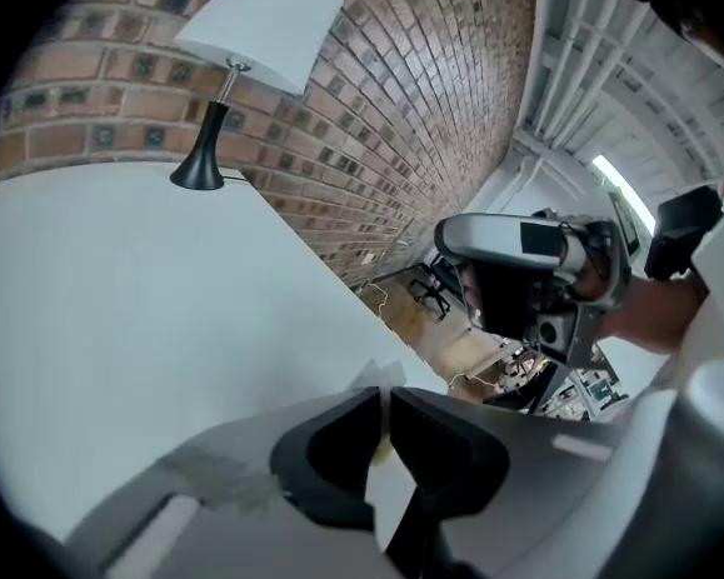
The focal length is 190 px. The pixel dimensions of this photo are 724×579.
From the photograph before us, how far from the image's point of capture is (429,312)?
2107mm

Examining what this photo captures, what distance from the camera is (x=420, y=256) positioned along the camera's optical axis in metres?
2.731

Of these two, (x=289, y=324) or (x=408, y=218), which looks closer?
(x=289, y=324)

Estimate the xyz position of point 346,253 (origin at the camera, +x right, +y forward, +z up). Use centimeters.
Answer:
(-8.8, 108.4, 21.0)

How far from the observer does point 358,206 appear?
2.743ft

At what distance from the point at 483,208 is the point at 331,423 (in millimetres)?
3320

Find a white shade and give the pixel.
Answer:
(256,23)

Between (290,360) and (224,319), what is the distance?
0.065 m

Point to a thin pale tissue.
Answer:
(375, 374)

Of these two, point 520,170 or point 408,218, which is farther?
point 520,170

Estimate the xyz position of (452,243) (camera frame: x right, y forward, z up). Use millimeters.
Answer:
(54, 104, 28)

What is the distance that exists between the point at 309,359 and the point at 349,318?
0.249 ft

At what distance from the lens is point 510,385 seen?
179.4 centimetres

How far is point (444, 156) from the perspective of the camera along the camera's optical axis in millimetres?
995

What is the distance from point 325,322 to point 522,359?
2.819 metres

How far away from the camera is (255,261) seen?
20.2 centimetres

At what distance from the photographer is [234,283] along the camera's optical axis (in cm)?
16.7

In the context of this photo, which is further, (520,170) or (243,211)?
(520,170)

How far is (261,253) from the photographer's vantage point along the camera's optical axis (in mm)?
218
